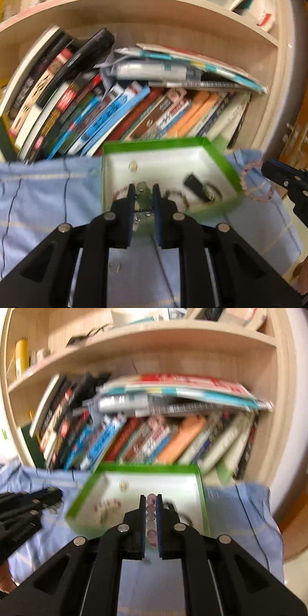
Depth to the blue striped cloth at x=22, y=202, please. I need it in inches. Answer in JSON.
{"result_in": 9.2}
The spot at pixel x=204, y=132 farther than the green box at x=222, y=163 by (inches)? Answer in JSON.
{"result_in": 2.8}
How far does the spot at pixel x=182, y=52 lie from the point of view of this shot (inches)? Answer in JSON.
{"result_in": 8.8}
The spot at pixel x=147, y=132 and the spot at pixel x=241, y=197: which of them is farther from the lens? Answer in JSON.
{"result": "spot at pixel x=147, y=132"}
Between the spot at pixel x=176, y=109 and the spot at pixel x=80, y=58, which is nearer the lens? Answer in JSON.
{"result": "spot at pixel x=80, y=58"}
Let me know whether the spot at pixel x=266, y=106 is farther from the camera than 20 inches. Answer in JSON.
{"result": false}
